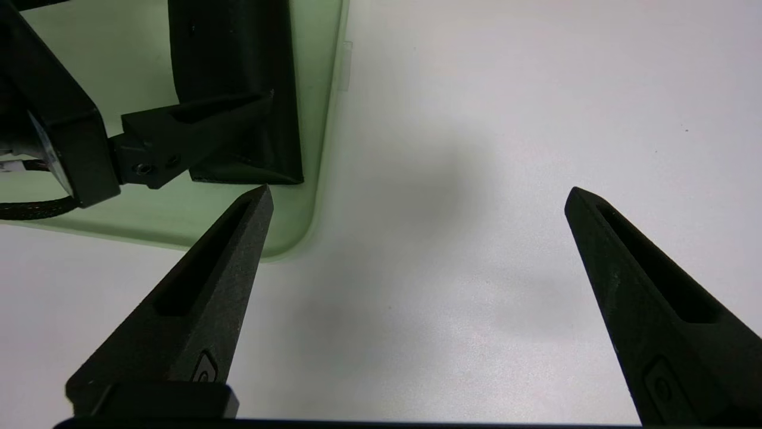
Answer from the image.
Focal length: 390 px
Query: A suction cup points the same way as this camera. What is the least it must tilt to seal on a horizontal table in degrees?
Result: 6
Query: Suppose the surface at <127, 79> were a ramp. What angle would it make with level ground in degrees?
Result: 0
